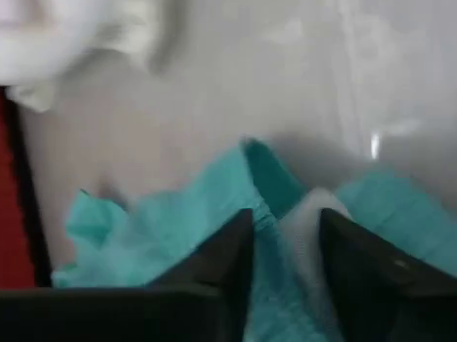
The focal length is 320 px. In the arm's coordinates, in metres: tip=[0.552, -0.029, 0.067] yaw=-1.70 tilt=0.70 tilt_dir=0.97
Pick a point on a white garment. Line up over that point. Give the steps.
White garment: at (15, 42)
Going straight down, the gripper lands at: (285, 224)
Offset right in the image: about -0.246 m
Offset up in the image: about 0.112 m
Image right, in the arm's axes = (cos(yaw), sin(yaw)) = (cos(-1.70), sin(-1.70)) = (-0.129, -0.992)
Image up, in the arm's axes = (-sin(yaw), cos(yaw)) = (0.992, -0.129)
Move = offset right * image right + offset up * image up = -0.246 * (-0.129, -0.992) + 0.112 * (0.992, -0.129) = (0.143, 0.230) m
New position = tip + move = (0.552, -0.029) + (0.143, 0.230) = (0.695, 0.201) m
Distance to move = sqrt(0.143^2 + 0.230^2) = 0.271 m
Lined up already (within 0.02 m)? 0.271 >= 0.02, so no
